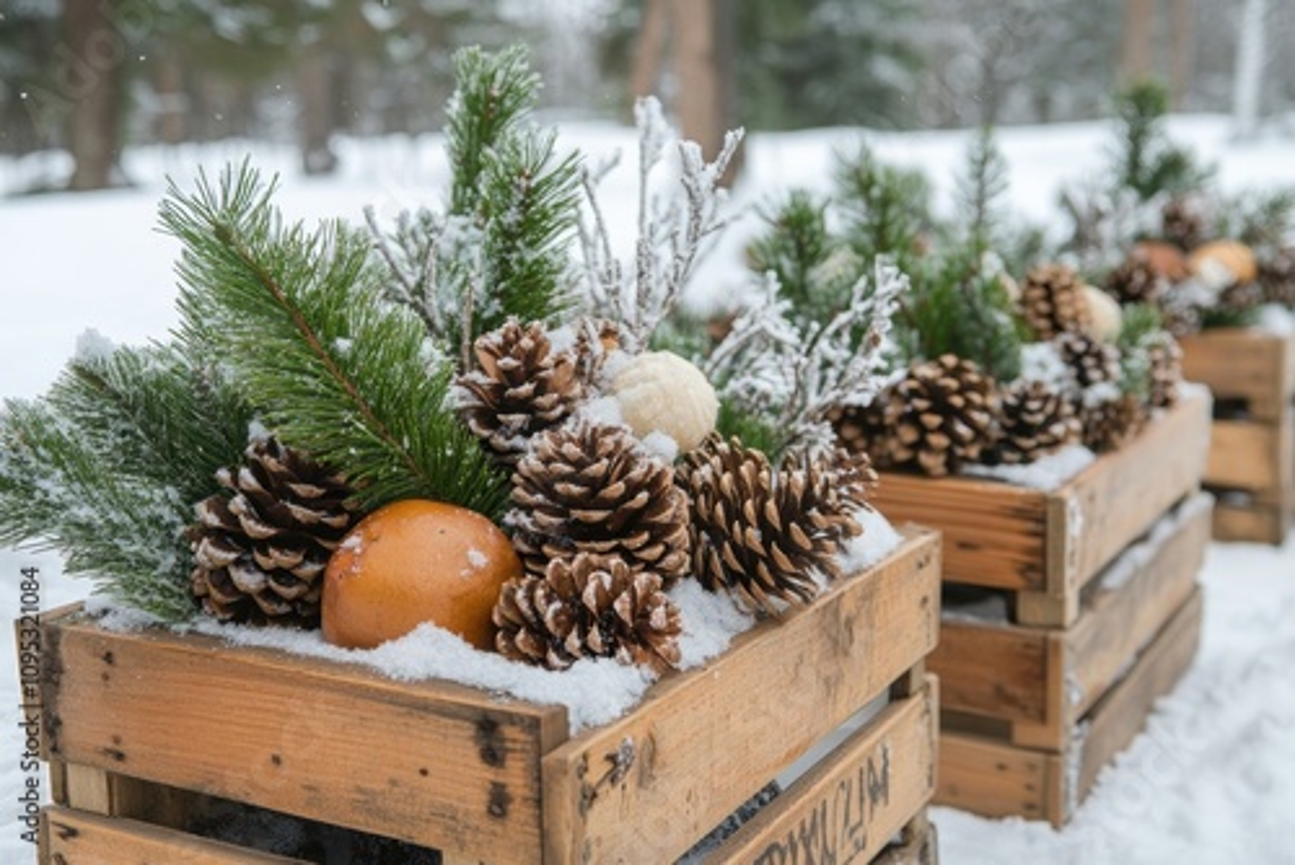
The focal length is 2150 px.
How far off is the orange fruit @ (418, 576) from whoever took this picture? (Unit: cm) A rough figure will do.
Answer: 83 cm
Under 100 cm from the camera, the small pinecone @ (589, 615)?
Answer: yes
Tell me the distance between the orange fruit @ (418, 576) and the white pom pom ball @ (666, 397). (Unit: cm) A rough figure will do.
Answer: 15 cm
